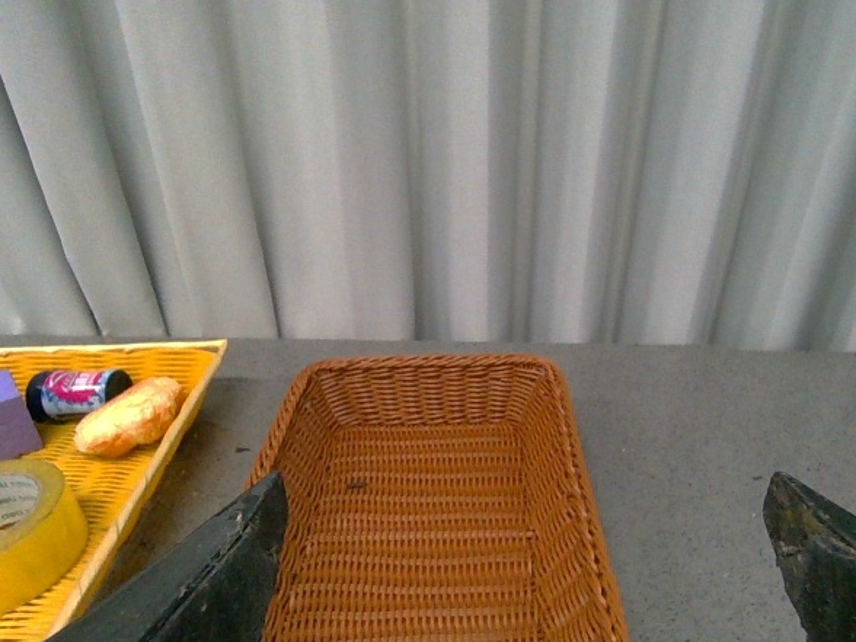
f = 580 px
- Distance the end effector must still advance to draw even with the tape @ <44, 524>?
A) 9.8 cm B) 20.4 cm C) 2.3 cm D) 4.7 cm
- B)
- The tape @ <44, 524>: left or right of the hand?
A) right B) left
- B)
